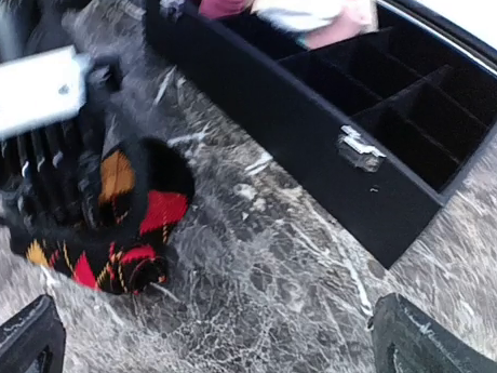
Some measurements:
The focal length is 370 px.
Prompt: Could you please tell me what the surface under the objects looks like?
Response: Grey, marble-like with pale veins

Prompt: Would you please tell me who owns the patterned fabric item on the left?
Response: Sorry, the photo can't tell me that.

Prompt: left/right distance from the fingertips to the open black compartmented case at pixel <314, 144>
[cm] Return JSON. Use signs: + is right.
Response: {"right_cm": 6.7}

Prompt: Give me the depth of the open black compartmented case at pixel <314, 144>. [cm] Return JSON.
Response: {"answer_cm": 25.0}

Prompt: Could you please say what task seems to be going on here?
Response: It looks as though items are being put into or taken out of a case with several sections, though a single photo can't confirm which.

